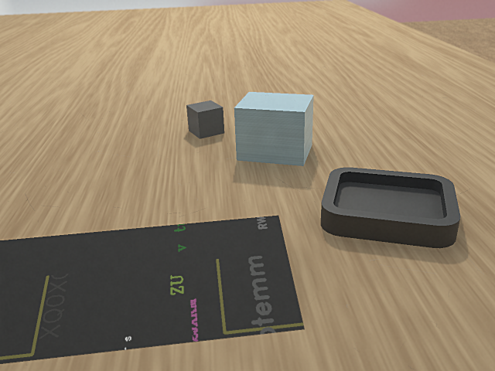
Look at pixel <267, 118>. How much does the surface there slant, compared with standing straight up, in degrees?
0
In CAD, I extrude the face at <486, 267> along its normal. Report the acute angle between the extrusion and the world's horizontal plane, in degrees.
90
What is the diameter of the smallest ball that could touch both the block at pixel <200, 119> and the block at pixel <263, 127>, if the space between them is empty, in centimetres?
3.1
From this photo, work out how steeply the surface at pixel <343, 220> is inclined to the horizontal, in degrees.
90
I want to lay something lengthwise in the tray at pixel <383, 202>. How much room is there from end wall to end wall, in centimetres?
6.6
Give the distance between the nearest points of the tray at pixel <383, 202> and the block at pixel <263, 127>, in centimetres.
4.3
